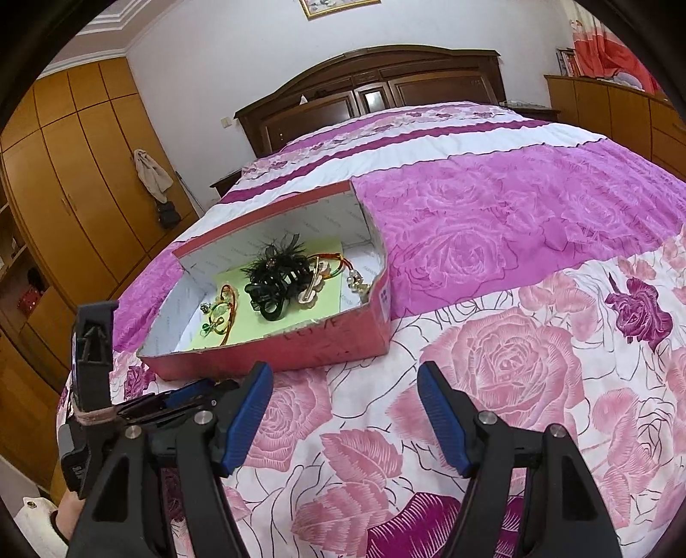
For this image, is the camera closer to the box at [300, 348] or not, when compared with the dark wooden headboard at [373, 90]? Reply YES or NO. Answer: YES.
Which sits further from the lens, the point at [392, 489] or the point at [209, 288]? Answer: point at [209, 288]
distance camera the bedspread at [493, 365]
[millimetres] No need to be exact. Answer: 146
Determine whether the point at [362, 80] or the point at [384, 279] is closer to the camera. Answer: point at [384, 279]
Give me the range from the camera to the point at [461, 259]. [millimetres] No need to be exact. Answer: 225
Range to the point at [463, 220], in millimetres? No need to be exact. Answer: 265
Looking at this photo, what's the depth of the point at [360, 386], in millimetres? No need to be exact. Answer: 176
